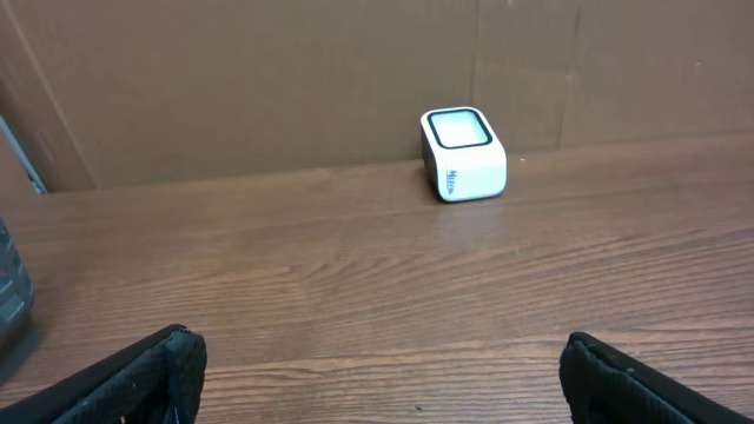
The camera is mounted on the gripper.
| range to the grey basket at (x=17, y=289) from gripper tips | 35.9 cm |
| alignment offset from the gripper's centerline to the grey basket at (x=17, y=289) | left: 29.1 cm, then down: 11.7 cm |
